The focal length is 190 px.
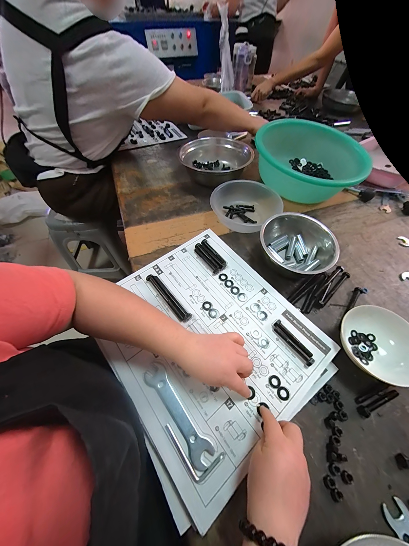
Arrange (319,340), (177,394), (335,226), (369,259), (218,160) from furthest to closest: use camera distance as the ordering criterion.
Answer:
(218,160) → (335,226) → (369,259) → (319,340) → (177,394)

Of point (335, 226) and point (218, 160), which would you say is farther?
point (218, 160)

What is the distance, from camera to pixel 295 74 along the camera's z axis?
3.453ft

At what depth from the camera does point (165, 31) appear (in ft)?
5.26

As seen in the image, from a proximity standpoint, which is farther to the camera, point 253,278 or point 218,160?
point 218,160

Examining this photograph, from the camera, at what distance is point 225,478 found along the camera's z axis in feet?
0.82

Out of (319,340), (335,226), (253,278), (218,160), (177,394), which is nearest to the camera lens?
(177,394)

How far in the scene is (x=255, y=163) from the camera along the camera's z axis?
706 mm

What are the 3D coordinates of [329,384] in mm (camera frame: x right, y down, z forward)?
(222, 198, 337)

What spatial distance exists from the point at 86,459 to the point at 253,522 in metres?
0.17

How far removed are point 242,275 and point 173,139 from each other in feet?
2.61

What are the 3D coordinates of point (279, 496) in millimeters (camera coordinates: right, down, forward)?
(76, 226, 192)

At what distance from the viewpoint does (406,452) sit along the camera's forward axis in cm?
29.4

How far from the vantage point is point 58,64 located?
46.5cm

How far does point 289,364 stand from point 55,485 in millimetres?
324

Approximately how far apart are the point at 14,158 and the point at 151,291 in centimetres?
92.3

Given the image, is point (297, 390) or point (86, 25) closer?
point (297, 390)

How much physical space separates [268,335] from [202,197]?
1.535ft

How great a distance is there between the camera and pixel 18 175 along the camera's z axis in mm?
784

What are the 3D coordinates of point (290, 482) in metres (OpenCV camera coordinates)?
(0.091, 0.220, 0.200)

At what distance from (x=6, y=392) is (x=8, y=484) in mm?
58

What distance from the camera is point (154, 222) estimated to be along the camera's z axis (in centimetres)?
55.4

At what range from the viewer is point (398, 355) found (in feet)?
1.09
